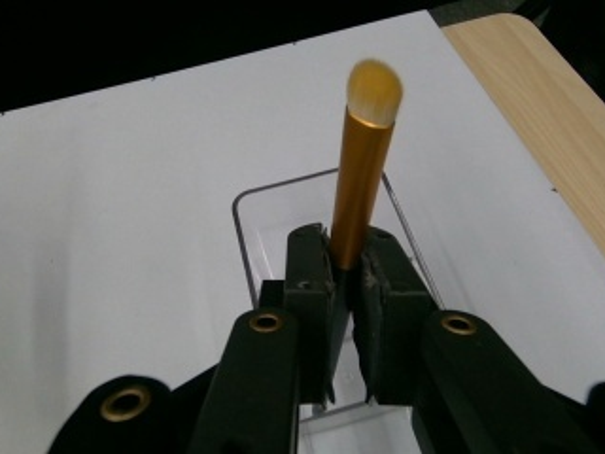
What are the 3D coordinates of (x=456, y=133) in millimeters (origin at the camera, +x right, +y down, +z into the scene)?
(114, -69, 304)

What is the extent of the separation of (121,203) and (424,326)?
26.5 centimetres

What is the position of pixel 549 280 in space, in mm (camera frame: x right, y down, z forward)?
(148, 32, 248)

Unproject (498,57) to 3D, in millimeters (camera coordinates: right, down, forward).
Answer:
(176, -152, 370)

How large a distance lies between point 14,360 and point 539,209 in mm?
340

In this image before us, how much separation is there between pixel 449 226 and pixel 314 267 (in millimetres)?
206

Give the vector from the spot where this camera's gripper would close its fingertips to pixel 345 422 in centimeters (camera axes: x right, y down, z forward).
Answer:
(1.5, 9.4, 9.9)

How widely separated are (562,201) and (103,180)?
1.047 feet

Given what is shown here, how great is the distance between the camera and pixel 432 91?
12.78 inches

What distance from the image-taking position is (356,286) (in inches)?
3.67

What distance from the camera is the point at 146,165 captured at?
0.30 m

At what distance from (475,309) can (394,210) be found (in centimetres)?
11.8

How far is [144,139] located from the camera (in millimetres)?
314

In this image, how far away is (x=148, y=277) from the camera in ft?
0.85

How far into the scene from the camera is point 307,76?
0.34 meters

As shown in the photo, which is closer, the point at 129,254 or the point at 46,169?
the point at 129,254

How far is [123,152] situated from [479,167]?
0.26 metres

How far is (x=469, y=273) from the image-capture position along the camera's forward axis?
0.826ft

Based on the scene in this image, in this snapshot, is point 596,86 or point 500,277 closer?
point 500,277

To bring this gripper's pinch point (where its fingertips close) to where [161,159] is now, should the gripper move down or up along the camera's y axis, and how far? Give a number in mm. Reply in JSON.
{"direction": "up", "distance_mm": 56}

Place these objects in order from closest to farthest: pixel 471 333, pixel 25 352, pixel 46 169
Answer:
pixel 471 333 < pixel 25 352 < pixel 46 169

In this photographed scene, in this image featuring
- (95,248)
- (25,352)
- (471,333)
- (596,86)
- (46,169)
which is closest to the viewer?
(471,333)

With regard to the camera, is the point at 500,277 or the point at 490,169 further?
the point at 490,169

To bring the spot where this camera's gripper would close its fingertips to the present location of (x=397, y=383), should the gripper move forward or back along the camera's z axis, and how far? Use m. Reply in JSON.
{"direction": "back", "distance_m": 0.036}

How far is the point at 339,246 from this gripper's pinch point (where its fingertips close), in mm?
21

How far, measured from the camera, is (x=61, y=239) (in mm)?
275

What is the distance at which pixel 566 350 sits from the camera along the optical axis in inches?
8.96
